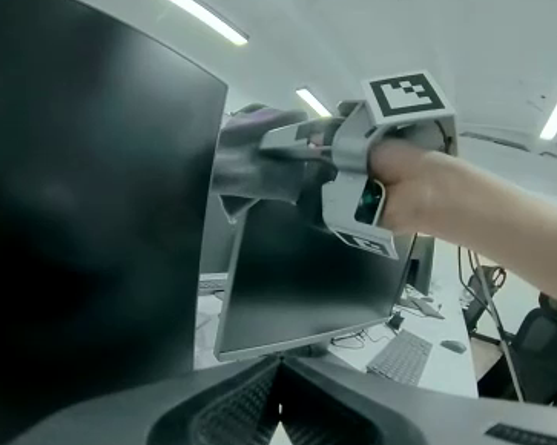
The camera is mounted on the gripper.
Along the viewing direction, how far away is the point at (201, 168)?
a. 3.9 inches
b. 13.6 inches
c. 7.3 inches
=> c.
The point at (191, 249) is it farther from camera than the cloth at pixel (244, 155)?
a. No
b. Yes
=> a.
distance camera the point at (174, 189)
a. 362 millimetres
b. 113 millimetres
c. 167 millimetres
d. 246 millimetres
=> c.
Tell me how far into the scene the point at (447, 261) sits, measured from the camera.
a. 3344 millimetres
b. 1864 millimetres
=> a.
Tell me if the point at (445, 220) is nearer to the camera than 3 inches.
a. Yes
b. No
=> b.
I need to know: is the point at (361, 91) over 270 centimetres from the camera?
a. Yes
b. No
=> a.
